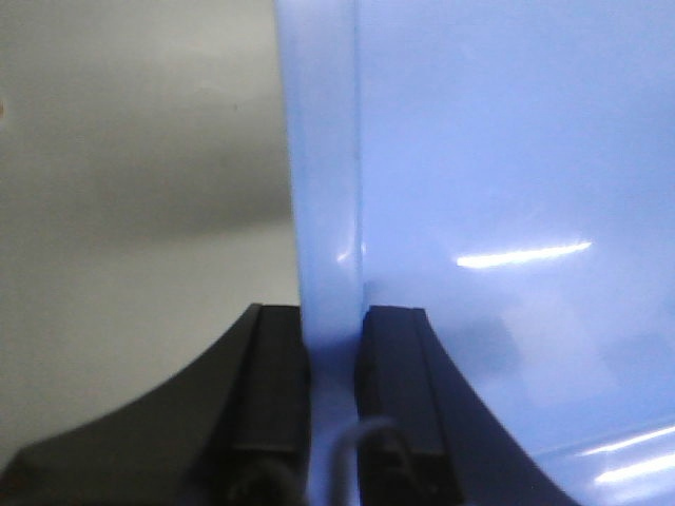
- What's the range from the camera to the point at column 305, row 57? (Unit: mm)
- 88 mm
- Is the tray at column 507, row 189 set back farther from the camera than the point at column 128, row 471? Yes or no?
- yes
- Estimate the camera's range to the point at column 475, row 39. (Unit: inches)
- 5.4 in
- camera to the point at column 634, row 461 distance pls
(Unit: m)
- 0.188 m
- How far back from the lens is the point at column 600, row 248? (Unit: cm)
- 16.3 cm
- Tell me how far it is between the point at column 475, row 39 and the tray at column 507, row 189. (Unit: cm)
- 4.3 cm
